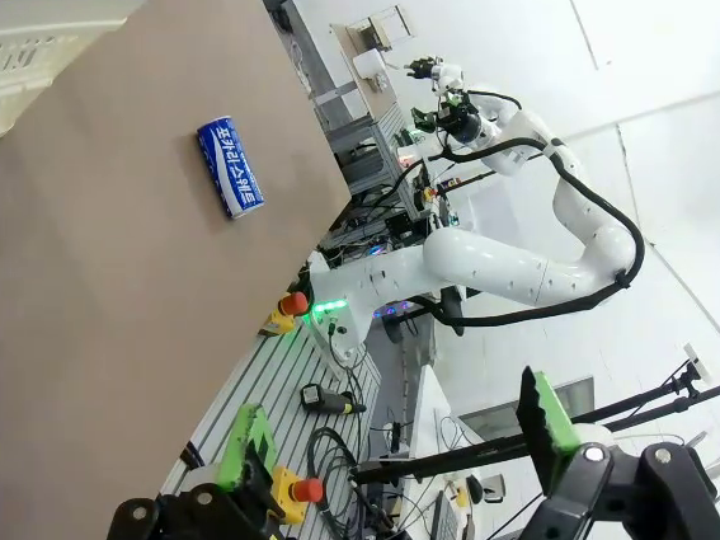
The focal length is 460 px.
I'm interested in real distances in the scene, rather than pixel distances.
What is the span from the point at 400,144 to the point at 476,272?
2167mm

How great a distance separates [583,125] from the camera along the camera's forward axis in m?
4.018

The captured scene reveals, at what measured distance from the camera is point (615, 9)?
3.377m

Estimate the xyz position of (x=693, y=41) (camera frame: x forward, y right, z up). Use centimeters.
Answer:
(330.5, 329.6, 232.0)

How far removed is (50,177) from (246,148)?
39.4 cm

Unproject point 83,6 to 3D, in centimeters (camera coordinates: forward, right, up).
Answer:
(19.5, -15.6, 14.9)

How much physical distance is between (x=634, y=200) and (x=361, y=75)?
11.399 ft

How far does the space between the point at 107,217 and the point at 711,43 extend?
5249 mm

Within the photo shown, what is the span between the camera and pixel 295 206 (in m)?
0.814

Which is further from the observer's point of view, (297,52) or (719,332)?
(297,52)

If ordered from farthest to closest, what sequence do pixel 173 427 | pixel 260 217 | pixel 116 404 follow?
pixel 260 217 → pixel 173 427 → pixel 116 404

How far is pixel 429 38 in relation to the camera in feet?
12.813

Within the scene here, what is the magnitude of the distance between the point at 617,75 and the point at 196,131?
4456mm

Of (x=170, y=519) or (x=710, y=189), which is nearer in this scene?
(x=170, y=519)

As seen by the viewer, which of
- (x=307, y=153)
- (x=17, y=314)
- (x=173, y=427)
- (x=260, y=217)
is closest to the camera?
(x=17, y=314)

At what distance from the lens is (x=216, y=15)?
0.726 metres

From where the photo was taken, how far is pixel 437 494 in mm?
1095

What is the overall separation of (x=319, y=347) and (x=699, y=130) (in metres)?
4.826

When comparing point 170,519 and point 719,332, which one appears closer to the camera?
point 170,519

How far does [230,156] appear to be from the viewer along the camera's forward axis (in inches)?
23.04

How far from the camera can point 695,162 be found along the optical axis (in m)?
3.902

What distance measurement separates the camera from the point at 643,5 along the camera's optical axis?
3.274 meters

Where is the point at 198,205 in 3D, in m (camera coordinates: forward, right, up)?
(0.555, -0.204, 0.082)
